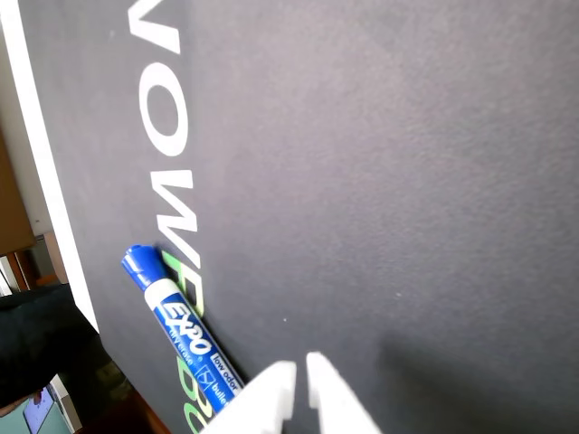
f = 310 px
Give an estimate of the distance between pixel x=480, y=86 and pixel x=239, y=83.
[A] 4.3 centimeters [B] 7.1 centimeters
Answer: B
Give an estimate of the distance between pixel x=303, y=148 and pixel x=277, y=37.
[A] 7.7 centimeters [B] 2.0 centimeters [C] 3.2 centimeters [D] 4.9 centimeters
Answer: C
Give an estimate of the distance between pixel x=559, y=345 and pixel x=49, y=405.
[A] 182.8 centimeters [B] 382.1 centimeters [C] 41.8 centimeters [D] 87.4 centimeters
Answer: A
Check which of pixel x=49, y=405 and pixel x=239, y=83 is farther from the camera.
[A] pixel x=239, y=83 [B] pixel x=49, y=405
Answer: B
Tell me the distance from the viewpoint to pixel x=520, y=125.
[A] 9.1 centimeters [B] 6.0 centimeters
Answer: B
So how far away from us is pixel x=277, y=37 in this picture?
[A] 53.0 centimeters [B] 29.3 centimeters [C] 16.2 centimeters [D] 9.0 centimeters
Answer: D
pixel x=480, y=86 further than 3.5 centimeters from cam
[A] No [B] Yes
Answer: B
